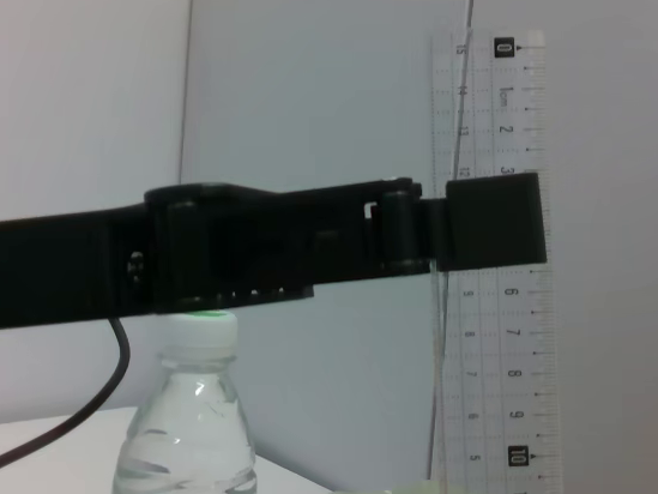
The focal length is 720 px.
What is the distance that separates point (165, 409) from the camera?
29.4cm

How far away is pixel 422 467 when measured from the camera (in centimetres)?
54.1

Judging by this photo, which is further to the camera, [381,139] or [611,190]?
[381,139]

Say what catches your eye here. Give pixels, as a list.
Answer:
- ruler [492, 107]

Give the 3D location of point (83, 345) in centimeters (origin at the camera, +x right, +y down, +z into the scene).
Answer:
(-26.5, 10.7, 78.4)

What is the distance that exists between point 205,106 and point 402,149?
1.002ft

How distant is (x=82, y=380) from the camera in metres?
0.787

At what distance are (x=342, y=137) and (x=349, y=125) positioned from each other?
0.013 m

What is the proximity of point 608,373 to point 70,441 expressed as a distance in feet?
1.574

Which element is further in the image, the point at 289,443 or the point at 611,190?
the point at 289,443

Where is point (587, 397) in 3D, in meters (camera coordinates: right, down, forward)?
(0.157, 0.091, 0.444)

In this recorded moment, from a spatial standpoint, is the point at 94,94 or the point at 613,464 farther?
the point at 94,94

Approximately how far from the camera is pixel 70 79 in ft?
2.397

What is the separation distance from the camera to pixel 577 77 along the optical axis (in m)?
0.452

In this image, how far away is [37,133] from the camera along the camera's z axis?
71.6cm

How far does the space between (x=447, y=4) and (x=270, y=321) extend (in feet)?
1.073

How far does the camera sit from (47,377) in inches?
29.95

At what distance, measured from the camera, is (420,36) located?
1.802 ft
